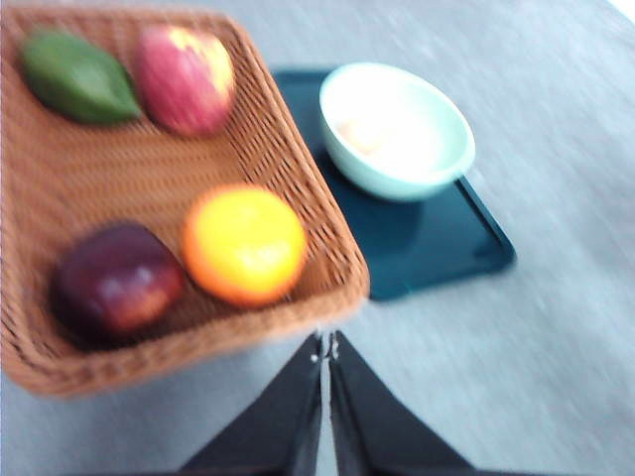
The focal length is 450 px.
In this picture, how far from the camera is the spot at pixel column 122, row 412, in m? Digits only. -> 0.257
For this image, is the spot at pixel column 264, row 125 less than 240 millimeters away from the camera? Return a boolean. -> false
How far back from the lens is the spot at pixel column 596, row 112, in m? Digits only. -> 0.633
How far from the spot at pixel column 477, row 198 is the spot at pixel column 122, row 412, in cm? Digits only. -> 35.2
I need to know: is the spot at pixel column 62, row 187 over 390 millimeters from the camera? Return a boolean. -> false
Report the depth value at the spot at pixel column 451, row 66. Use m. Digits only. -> 0.594
